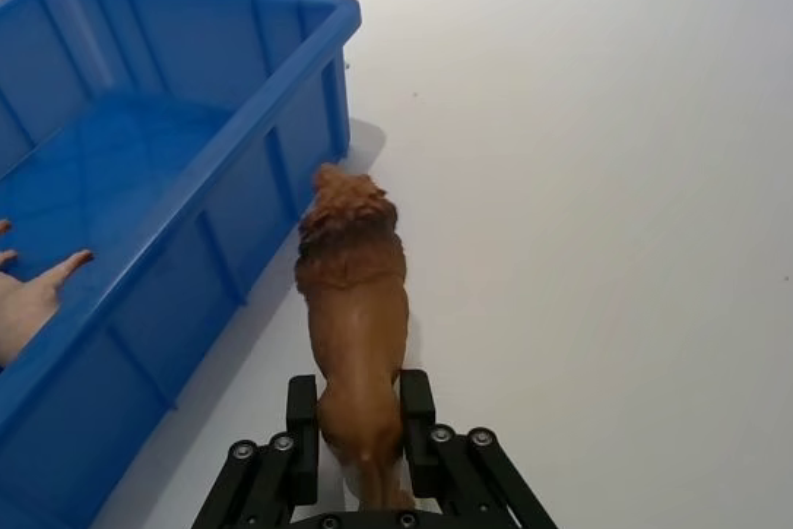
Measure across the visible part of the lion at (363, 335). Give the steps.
Real size ≈ 2.8 cm
Opposite edges: (310, 339), (408, 333)
Size in the image = √((408 − 310)² + (339 − 333)²) = 98 px
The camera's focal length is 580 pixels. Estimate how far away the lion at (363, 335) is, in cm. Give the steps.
Distance = focal length × real size / size in the image = 580 × 2.8 / 98 = 16.6 cm
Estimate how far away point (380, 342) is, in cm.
16.1
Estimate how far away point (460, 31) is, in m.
0.350
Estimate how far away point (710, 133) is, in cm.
26.8
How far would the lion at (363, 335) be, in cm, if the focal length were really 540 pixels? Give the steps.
Distance = focal length × real size / size in the image = 540 × 2.8 / 98 = 15.4 cm
